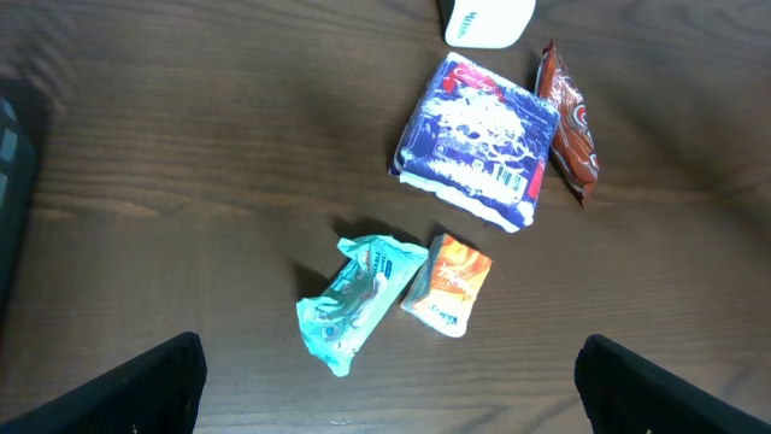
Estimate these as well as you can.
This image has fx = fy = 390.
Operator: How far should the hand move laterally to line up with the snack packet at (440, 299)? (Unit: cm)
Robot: Right 4.2 cm
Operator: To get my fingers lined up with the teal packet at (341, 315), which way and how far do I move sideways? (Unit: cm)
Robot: Left 3.6 cm
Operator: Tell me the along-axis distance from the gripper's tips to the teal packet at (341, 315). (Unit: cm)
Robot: About 16.2 cm
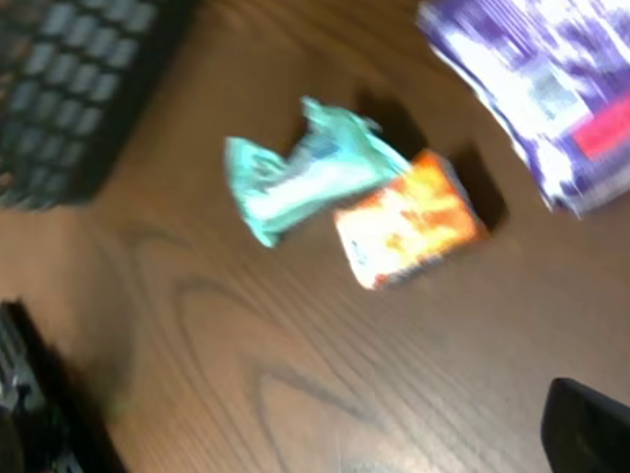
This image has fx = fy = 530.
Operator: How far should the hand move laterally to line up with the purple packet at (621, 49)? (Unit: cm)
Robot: Right 14.2 cm
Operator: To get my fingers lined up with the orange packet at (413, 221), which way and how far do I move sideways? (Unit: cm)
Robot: Right 7.9 cm
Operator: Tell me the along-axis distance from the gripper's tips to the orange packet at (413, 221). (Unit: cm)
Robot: About 19.8 cm
